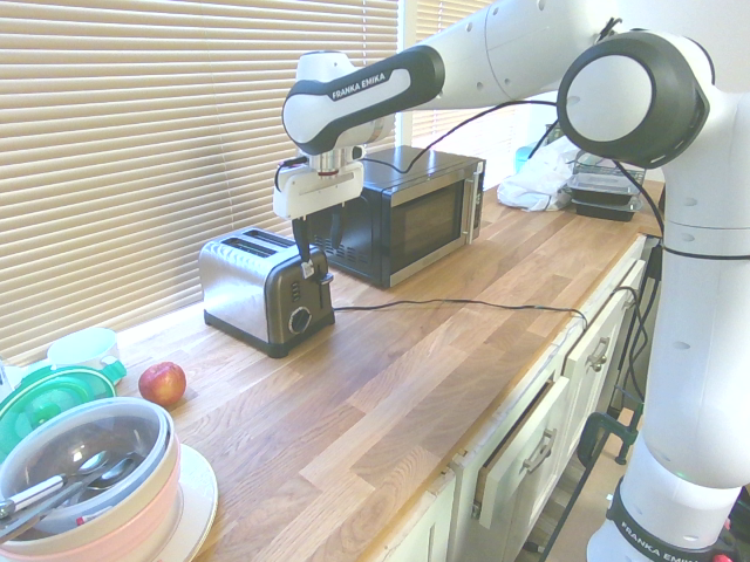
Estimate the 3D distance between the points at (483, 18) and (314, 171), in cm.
37.5
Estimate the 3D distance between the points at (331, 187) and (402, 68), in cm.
33.1
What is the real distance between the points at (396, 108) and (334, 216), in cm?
36.9
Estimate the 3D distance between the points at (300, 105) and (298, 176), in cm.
15.6
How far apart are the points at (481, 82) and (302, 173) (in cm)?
34.7
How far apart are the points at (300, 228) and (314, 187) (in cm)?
7.6
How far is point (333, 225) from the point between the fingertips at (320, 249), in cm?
5.5
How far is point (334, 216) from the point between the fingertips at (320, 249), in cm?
7.1
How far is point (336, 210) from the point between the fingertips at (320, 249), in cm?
8.2
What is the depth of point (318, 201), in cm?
83.1
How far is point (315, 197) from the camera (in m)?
0.822
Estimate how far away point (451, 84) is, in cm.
53.8
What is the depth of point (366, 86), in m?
0.573
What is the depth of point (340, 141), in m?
0.667
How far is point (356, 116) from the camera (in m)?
0.596
